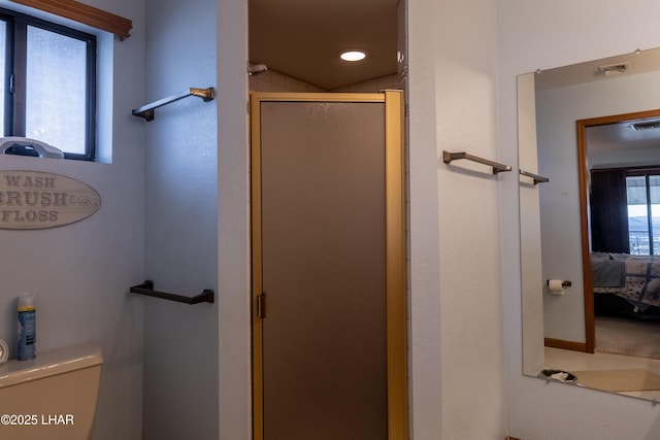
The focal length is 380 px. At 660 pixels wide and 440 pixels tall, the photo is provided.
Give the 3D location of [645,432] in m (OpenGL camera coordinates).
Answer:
(1.26, -0.85, -1.54)

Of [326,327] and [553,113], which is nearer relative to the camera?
[326,327]

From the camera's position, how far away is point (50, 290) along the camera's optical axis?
4.92ft

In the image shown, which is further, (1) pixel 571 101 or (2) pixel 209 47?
(1) pixel 571 101

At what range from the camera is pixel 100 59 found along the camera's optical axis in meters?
1.75

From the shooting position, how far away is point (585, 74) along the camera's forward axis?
168 centimetres

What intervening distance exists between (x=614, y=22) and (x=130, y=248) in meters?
2.29

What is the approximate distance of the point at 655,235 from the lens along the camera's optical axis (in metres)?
1.54

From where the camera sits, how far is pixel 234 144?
136 cm

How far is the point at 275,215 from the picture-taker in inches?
53.9

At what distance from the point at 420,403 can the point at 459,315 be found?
1.17 ft

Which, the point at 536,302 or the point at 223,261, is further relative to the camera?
the point at 536,302

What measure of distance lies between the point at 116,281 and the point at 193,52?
1026mm

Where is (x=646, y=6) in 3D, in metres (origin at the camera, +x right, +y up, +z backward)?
(1.26, 0.85, -1.53)

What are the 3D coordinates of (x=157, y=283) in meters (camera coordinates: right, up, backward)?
(-0.76, -0.28, -1.68)

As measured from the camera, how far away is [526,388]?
180 cm

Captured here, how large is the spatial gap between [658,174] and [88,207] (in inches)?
91.9

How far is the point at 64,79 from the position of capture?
167cm

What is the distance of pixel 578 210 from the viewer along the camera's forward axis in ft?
5.66

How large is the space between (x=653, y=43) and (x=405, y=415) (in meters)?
1.73

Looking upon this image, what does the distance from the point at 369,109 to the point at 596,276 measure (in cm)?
126
